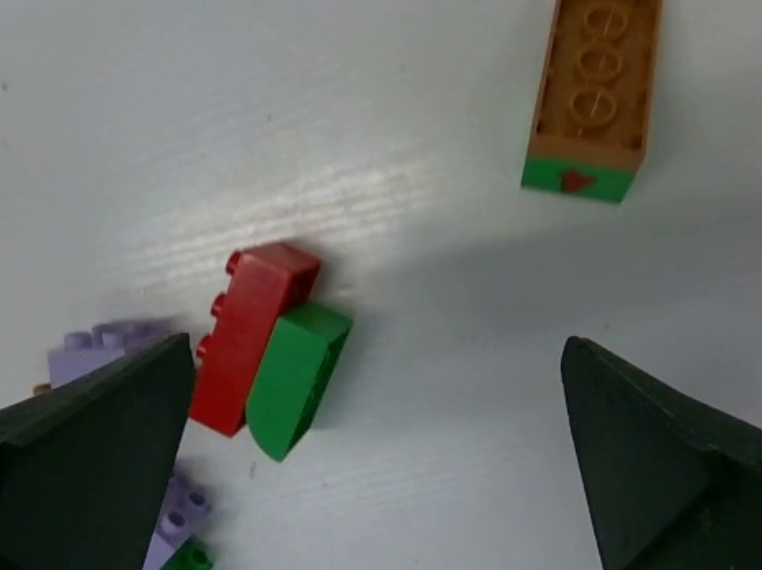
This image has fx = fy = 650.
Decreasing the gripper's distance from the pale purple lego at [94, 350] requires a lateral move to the left.
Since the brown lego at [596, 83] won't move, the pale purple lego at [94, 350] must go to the right in the image to meet it.
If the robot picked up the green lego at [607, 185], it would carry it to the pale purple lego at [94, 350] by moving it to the left in the frame.
